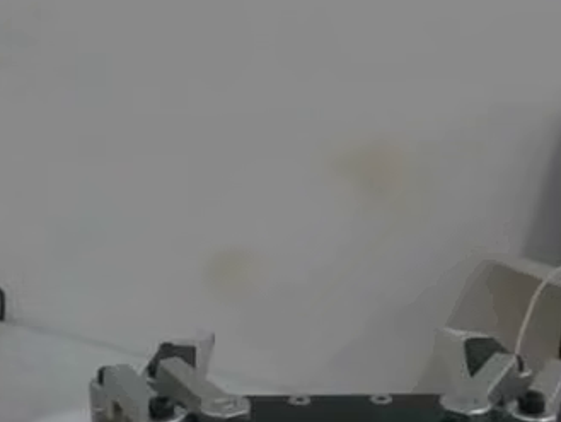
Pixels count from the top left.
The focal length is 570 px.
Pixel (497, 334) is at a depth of 0.815m.
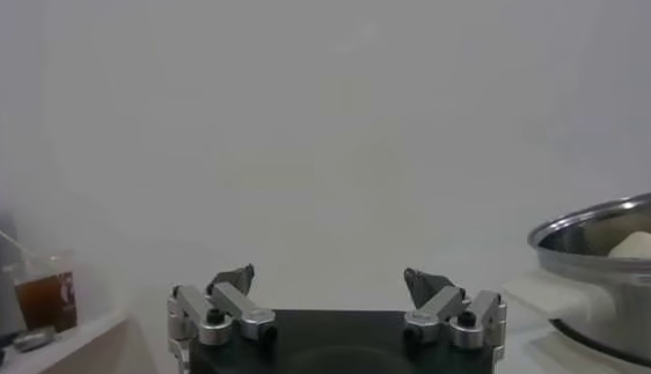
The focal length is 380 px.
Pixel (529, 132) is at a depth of 0.682m.
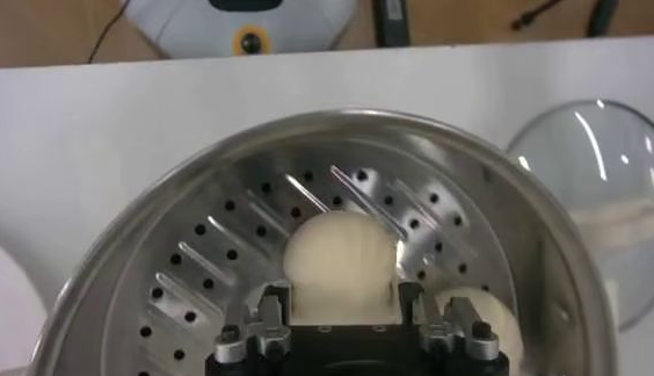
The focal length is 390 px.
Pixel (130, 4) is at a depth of 0.848m.
